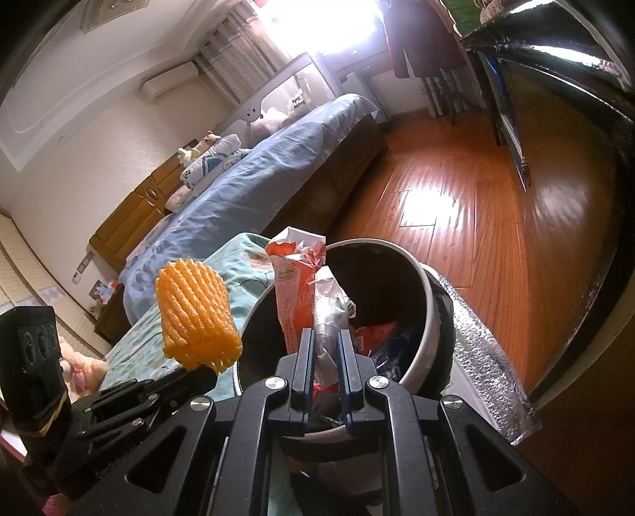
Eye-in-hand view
- How much farther away does the spot at x=121, y=274 sit than the spot at x=424, y=174? Use a full sentence.
- The extra depth of the spot at x=121, y=274 over the spot at x=424, y=174 is 42.5 centimeters.
- the depth at the spot at x=453, y=156? Use a full sentence.
- From the lens, the spot at x=453, y=156 is about 112.9 centimeters away.
- How much distance separates the camera from the spot at x=482, y=122? Use a full sentence.
- The distance between the lens and the spot at x=482, y=122 is 124.1 centimeters.
- which one is more distant the spot at x=437, y=182 or the spot at x=208, y=174
Use a full sentence.
- Of the spot at x=437, y=182 and the spot at x=208, y=174, the one farther from the camera is the spot at x=208, y=174.
- How far does the spot at x=359, y=368 lie from the point of view of this shot? Use a full sentence.
- The camera is separated from the spot at x=359, y=368 by 8.7 centimeters.
- Distance of the spot at x=453, y=156 relative to the spot at x=424, y=174? Use a full sentence.
- The spot at x=424, y=174 and the spot at x=453, y=156 are 24.7 centimeters apart.
